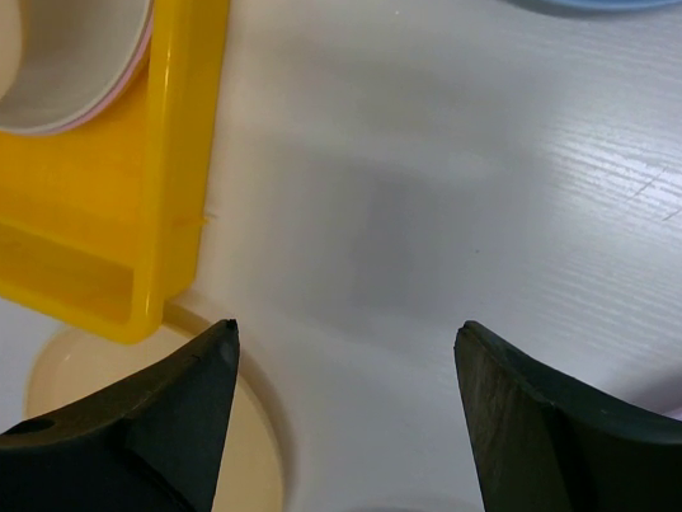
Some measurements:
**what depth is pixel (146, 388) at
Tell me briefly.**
I'd say 94 mm.

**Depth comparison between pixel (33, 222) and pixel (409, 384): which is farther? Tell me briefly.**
Pixel (33, 222) is further away.

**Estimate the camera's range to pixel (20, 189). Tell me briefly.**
About 338 mm.

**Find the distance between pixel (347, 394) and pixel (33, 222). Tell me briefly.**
Around 241 mm, point to point.

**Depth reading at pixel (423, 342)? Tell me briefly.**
Around 272 mm.

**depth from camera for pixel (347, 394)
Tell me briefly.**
Approximately 294 mm.

